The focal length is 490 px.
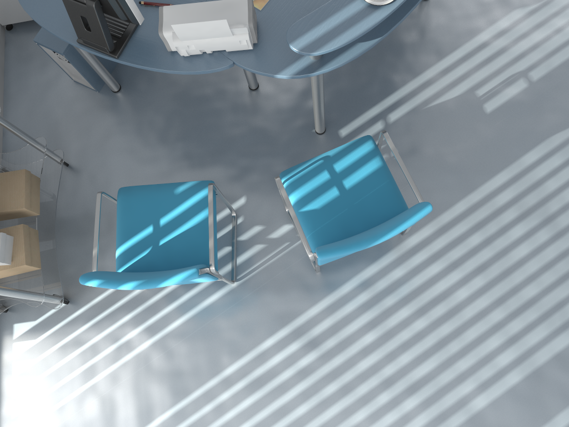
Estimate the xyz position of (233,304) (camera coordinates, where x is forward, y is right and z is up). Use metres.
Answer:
(2.59, -0.27, -0.48)

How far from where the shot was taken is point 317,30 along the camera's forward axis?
1.93 metres

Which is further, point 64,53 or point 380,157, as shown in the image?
point 64,53

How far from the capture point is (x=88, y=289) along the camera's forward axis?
2.68m

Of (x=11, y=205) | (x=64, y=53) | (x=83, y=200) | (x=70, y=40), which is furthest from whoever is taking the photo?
(x=83, y=200)

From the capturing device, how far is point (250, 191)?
2.74 meters

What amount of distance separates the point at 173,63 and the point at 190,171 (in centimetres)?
80

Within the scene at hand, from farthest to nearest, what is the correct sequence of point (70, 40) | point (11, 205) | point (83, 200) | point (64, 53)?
point (83, 200)
point (64, 53)
point (11, 205)
point (70, 40)

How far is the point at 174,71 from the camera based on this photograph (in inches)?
83.1

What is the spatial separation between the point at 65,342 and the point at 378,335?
1.65 metres

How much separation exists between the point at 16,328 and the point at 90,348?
440mm

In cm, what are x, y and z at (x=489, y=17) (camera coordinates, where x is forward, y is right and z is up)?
(287, 120, 114)

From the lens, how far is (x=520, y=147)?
2.66 metres

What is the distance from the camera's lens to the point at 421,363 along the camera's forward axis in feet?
7.96

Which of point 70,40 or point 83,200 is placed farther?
point 83,200

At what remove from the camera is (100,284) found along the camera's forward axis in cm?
196

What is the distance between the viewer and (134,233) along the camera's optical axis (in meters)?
2.31

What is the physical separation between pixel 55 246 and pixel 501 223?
7.75ft

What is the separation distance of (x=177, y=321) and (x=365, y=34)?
5.52ft

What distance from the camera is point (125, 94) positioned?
297 cm

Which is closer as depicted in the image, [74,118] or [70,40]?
[70,40]

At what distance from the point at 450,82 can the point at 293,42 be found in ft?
4.12

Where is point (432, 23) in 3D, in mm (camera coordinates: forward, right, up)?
(2899, 868, 1116)
